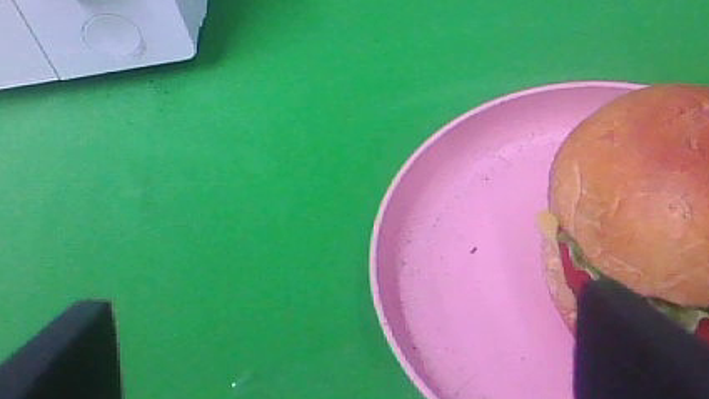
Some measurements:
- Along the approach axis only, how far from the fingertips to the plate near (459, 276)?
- Looks like 9.4in.
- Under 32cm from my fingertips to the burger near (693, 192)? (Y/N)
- Y
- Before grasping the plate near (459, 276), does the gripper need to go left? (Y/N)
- N
